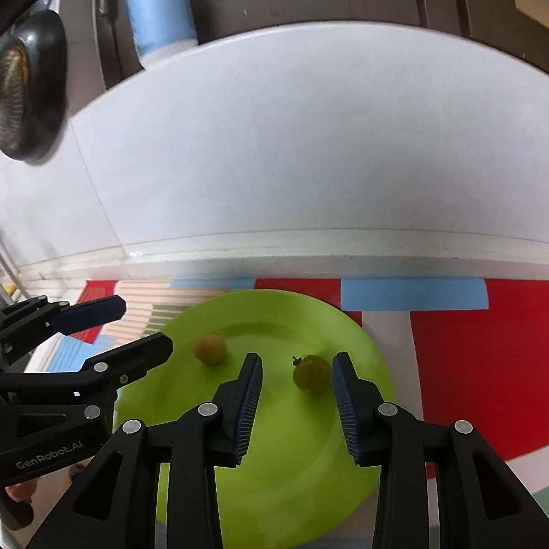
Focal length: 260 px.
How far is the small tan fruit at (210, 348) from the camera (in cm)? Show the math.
Physical span ≈ 2.6 cm
Endpoints: (210, 333), (210, 365)
Apparent span = 365 - 333 = 32 px
Distance = focal length · physical span / apparent span = 260 · 2.6 / 32 = 21.1 cm
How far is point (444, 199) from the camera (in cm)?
19.6
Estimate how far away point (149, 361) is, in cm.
11.9
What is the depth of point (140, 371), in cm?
11.2
